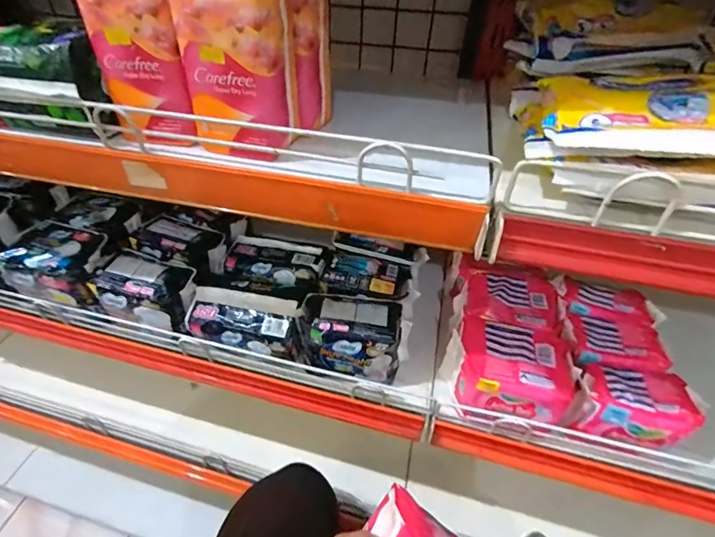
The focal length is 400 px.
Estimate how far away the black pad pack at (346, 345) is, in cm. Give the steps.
Endpoints: (305, 339), (401, 339)
True span ≈ 12.0 cm
Span in pixels = 401 - 305 = 96 px
Depth = focal length × true span / span in pixels = 400 × 12.0 / 96 = 50.0 cm
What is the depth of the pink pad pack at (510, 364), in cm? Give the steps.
Endpoints: (445, 358), (580, 387)
True span ≈ 16.0 cm
Span in pixels = √((580 - 445)² + (387 - 358)²) = 138 px
Depth = focal length × true span / span in pixels = 400 × 16.0 / 138 = 46.4 cm
